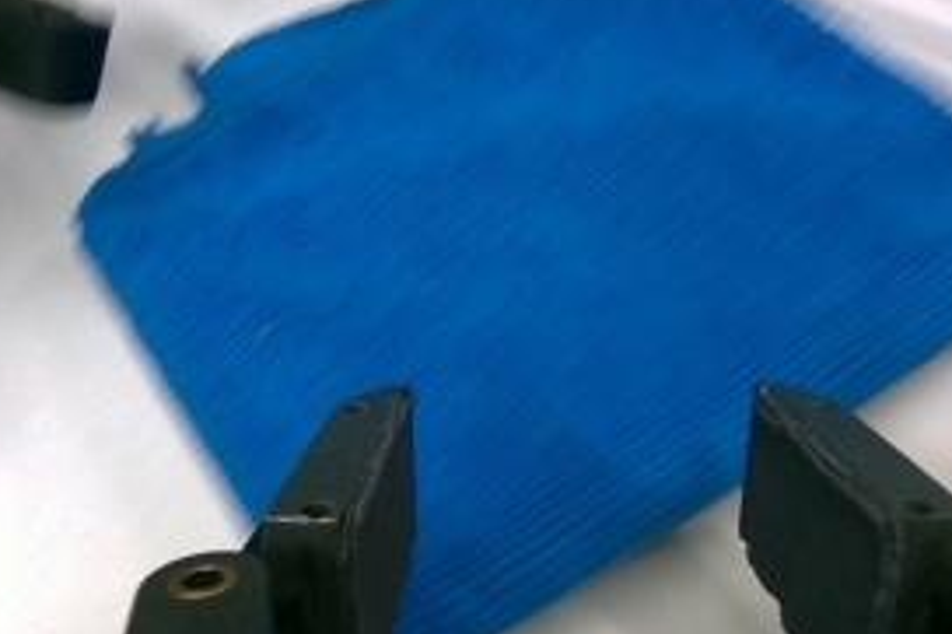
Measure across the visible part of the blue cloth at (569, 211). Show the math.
Physical size ≈ 17.2 cm
Opposite edges: (210, 448), (836, 36)
Size in pixels = √((836 - 210)² + (448 - 36)²) = 749 px
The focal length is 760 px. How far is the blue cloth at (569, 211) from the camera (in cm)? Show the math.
Depth = focal length × physical size / size in pixels = 760 × 17.2 / 749 = 17.5 cm
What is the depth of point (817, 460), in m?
0.08
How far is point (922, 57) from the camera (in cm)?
18.0
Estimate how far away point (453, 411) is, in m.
0.14
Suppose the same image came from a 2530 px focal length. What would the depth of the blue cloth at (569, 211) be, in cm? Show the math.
Depth = focal length × physical size / size in pixels = 2530 × 17.2 / 749 = 58.1 cm
